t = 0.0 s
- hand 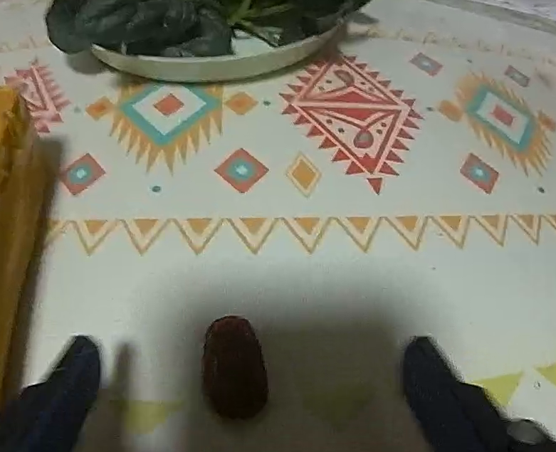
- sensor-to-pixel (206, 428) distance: 12.4 centimetres
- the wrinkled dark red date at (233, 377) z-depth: 11.8 centimetres
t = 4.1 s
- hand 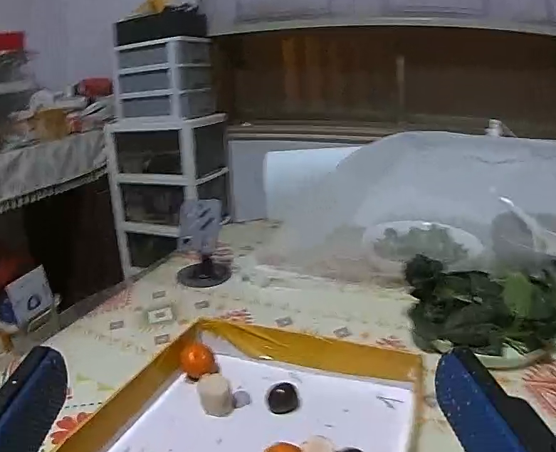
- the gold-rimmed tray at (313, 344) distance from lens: 40.5 centimetres
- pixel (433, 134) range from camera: 62.3 centimetres
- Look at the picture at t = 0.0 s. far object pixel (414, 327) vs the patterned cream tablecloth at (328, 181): The patterned cream tablecloth at (328, 181)
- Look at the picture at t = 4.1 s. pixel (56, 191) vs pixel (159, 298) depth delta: 84.7 centimetres
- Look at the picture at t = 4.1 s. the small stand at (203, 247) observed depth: 59.9 centimetres
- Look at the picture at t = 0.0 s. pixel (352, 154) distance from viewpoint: 19.4 centimetres
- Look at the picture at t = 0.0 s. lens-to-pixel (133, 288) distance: 14.9 centimetres
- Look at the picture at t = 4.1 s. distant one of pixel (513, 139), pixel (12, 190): Pixel (12, 190)
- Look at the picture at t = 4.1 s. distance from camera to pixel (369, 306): 53.8 centimetres
